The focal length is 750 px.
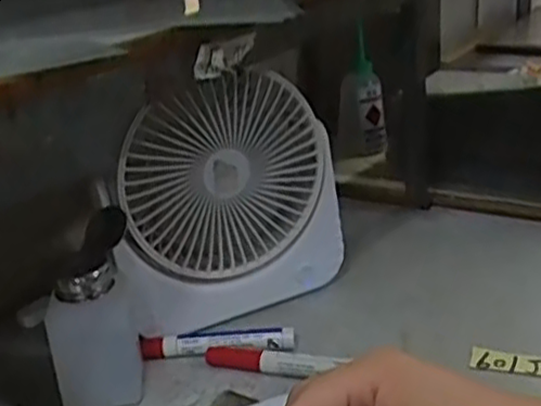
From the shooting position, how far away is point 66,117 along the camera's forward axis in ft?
1.220

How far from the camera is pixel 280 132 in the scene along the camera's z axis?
59.9 cm

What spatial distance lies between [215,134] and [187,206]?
0.222ft

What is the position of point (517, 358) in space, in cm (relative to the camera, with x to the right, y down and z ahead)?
(17.2, 10.9, 52.1)

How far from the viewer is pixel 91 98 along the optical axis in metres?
0.385

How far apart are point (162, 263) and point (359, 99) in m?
0.446

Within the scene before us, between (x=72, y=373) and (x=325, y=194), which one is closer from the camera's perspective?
(x=72, y=373)

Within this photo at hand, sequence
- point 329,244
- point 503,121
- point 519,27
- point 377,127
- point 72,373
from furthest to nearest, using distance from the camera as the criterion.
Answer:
point 519,27
point 377,127
point 503,121
point 329,244
point 72,373

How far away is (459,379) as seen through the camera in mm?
356

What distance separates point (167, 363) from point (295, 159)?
189 millimetres

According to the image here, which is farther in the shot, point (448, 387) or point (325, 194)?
point (325, 194)

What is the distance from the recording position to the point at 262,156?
0.595 meters

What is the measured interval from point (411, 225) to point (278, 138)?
0.674 feet

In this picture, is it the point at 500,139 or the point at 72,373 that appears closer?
the point at 72,373

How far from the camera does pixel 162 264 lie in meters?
0.580

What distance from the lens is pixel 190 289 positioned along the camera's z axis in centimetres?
59.1

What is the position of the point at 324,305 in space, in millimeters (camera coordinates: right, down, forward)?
(44, 84, 616)

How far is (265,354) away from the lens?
54.1 centimetres

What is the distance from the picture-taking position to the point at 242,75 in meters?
0.562

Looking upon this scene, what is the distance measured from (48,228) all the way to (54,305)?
20.6cm

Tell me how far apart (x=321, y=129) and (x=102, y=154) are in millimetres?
171

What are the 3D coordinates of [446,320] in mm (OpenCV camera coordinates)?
(132, 88, 561)

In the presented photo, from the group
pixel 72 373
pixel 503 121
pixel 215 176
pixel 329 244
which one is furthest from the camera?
pixel 503 121
